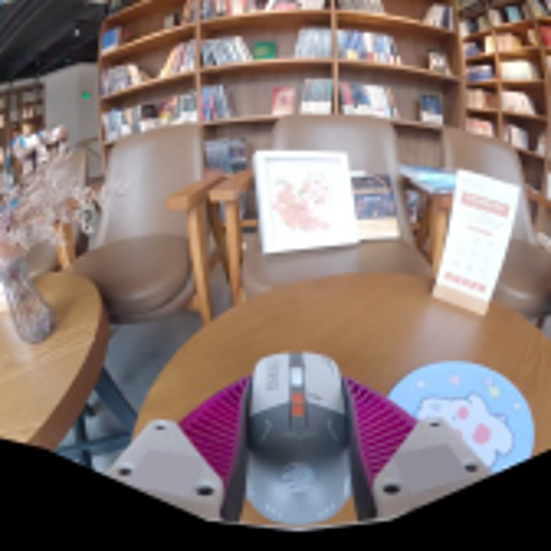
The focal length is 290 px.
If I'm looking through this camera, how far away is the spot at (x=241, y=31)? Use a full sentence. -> Looking through the camera, the spot at (x=241, y=31) is about 1.431 meters away.
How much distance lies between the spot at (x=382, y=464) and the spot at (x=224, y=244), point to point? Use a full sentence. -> The Euclidean distance from the spot at (x=382, y=464) to the spot at (x=224, y=244) measures 1.208 meters.
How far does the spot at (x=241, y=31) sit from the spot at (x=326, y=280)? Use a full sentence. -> In the real scene, the spot at (x=326, y=280) and the spot at (x=241, y=31) are separated by 1.977 meters, point to point.
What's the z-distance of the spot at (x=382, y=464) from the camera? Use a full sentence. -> In camera coordinates, the spot at (x=382, y=464) has a depth of 0.073 meters.
